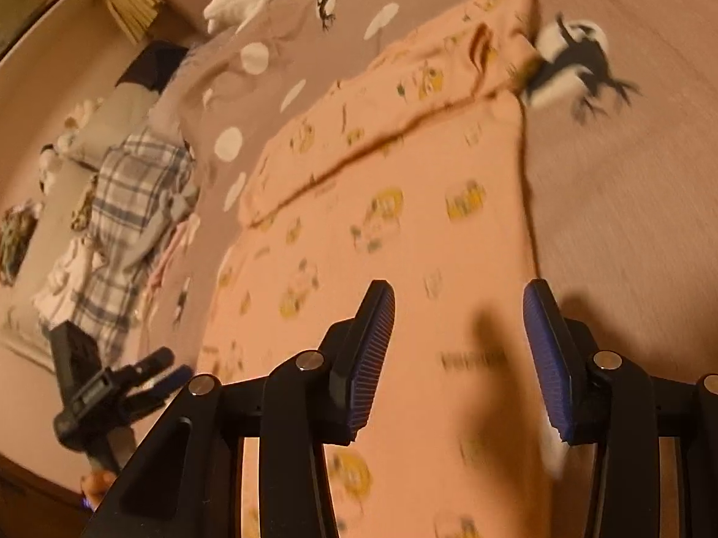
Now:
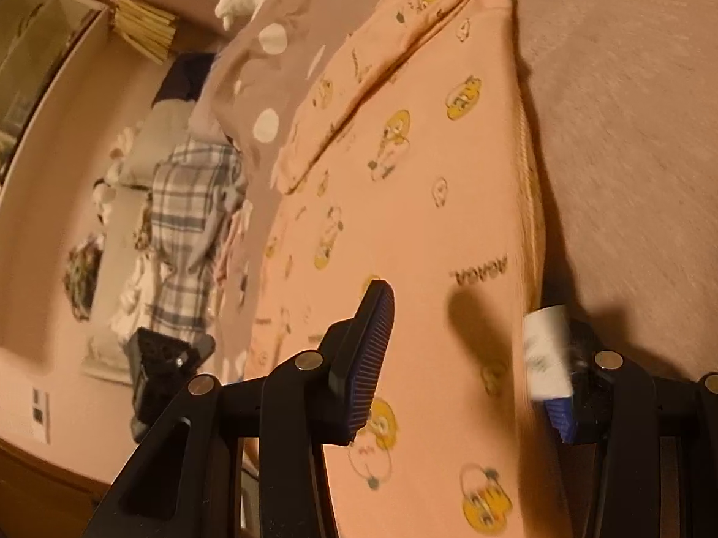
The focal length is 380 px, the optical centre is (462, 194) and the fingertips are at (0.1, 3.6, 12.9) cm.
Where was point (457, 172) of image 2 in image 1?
[452, 272]
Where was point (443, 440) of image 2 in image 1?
[419, 492]
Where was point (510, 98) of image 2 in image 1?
[514, 220]
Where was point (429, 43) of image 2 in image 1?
[430, 130]
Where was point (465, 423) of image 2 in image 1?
[441, 478]
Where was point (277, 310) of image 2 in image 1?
[228, 342]
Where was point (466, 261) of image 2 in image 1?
[454, 350]
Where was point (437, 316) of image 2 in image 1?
[420, 393]
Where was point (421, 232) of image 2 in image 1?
[408, 315]
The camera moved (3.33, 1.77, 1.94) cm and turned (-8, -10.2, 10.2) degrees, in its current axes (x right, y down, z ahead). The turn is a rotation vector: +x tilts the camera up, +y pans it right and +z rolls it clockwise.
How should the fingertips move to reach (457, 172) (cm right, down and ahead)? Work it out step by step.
Same point in image 1: (452, 272)
Lens distortion: small
Without the rotation = (452, 272) rotated by (8, 10.2, -10.2) degrees = (529, 213)
Disparity in x = 529 − 457 = 72 px
Pixels from centre = 529 − 462 = 67 px
Depth = (focal length × move right − pixels from centre × move ahead) ÷ disparity = (380 × 3.33 − 67 × 1.94) ÷ 72 = (1265.4 − 129.98) ÷ 72 = 1135.42 ÷ 72 = 15.8 cm
Right of the camera = (x − centre x) × depth ÷ focal length = (457 − 462) × 15.8 ÷ 380 = -0.2 cm
Down from the camera = (y − centre y) × depth ÷ focal length = (172 − 194) × 15.8 ÷ 380 = -0.9 cm
From the fingertips = (right, down, depth) − fingertips = (-0.2, -0.9, 15.8) − (0.1, 3.6, 12.9) = (-0.3, -4.5, 2.9) cm
Between the fingers? no
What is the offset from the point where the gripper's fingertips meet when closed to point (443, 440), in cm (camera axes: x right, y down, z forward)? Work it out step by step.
Same point in image 1: (419, 492)
Lens distortion: too large to triangulate
Depth by eye ≈ 11.6 cm
Right of the camera ≈ -0.7 cm
Down from the camera ≈ 8.9 cm
From the fingertips = (right, down, depth) − fingertips = (-0.7, 8.9, 11.6) − (0.1, 3.6, 12.9) = (-0.8, 5.3, -1.3) cm
Between the fingers? no
